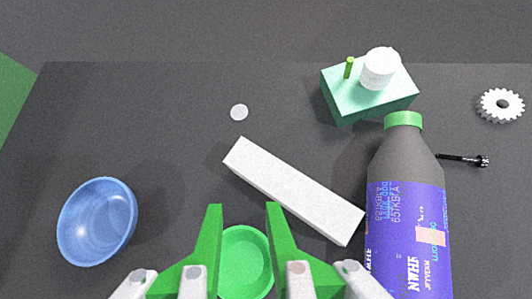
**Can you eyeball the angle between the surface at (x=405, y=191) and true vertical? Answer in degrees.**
75

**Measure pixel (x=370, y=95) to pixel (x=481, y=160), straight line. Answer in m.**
0.111

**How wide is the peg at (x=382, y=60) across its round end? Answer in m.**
0.029

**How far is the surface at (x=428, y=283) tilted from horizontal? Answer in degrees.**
11

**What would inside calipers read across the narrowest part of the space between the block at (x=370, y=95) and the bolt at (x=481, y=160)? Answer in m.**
0.056

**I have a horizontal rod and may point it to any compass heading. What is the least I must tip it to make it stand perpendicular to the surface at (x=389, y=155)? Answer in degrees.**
44

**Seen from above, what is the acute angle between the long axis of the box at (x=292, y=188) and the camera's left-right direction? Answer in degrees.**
35

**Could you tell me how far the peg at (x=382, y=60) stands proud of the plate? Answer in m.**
0.028

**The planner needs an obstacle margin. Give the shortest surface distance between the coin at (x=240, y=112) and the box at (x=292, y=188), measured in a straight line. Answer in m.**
0.040

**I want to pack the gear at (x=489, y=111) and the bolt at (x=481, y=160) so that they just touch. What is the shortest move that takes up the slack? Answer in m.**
0.039

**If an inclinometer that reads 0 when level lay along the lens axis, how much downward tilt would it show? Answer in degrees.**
70

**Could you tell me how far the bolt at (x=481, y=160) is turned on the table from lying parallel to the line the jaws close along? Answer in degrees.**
15

